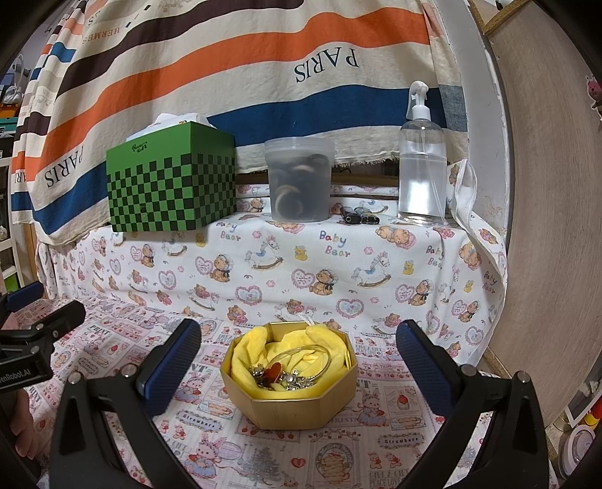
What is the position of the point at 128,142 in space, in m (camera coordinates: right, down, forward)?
(-0.235, -0.154, 0.225)

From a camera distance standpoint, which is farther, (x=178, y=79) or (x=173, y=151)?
(x=178, y=79)

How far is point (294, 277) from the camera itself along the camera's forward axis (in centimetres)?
28.6

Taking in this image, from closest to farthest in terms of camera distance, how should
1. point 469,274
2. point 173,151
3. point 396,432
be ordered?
1. point 396,432
2. point 173,151
3. point 469,274

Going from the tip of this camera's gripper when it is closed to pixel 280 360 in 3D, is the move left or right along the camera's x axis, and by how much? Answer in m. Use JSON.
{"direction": "left", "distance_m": 0.021}

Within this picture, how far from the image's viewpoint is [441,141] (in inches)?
9.54

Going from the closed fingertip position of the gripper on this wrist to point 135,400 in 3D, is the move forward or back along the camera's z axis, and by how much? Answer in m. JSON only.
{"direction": "back", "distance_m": 0.083}

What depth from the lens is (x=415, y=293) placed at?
10.62 inches

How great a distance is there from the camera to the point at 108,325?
257 mm

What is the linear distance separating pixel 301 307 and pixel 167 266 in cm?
20.2

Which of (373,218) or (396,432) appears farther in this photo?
(373,218)

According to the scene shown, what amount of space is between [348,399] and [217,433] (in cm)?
11.9

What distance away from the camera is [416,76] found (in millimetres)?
232

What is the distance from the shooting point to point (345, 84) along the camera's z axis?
25.2 cm

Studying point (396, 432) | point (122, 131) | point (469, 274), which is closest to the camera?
point (396, 432)

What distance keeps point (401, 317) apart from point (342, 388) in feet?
0.508

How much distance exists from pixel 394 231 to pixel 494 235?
163 millimetres

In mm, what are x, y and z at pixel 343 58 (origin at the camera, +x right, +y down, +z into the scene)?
(62, -276, 233)

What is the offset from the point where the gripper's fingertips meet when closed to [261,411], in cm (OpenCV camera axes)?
(-3.0, 8.2, 1.3)

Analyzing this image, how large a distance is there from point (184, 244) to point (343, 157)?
25.6 centimetres

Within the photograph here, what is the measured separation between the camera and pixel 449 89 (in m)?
0.192

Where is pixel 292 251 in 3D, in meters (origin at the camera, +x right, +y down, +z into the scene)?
(-0.008, -0.003, 0.273)

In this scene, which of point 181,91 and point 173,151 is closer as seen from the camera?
point 173,151

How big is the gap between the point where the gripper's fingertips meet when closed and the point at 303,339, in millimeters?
126

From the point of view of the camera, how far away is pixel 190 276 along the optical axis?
29.8 cm

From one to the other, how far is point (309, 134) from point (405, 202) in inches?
6.98

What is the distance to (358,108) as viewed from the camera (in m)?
0.270
